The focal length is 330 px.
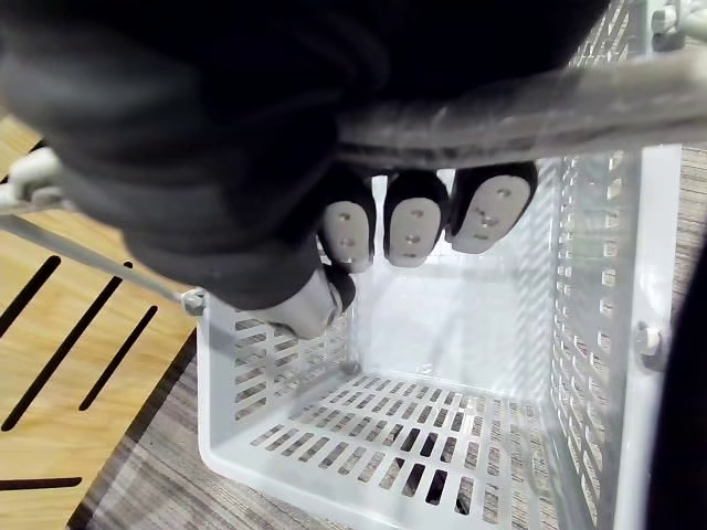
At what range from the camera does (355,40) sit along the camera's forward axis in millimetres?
51

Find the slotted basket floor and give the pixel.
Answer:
(441, 443)

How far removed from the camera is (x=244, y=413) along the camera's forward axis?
27.5 centimetres

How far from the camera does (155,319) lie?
2.115 ft

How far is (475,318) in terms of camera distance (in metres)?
0.38

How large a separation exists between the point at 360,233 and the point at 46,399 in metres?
0.65

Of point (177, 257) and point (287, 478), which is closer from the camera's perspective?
point (177, 257)

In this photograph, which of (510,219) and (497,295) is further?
(497,295)

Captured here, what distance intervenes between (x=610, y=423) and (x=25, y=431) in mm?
709

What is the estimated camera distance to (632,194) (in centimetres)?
13.8

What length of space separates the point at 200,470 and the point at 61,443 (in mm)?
259

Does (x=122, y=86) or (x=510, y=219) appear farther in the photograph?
(x=510, y=219)

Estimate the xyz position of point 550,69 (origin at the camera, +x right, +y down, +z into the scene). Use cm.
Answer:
(3.5, -3.6, 5.7)

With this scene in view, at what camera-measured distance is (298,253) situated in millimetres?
75

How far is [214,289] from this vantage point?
76mm

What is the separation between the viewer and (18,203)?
100 mm

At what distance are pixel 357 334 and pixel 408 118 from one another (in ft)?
1.21

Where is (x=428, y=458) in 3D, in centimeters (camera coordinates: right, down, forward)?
(6.3, 13.7, 25.2)
